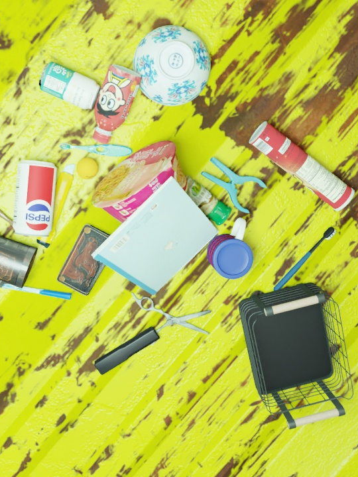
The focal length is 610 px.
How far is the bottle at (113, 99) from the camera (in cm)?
109.3
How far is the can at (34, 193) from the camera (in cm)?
109.7
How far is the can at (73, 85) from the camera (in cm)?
108.6
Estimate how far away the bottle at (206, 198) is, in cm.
114.3
